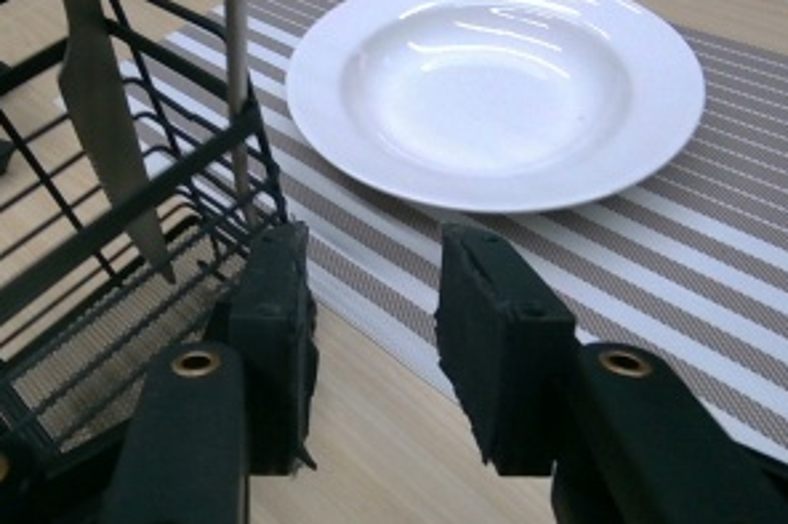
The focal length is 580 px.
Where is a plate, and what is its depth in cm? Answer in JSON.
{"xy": [493, 83], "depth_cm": 33.8}
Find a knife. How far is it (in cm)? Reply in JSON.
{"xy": [99, 83], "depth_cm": 19.0}
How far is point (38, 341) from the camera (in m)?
0.260
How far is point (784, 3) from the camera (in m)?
0.374
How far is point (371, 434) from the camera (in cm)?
22.2
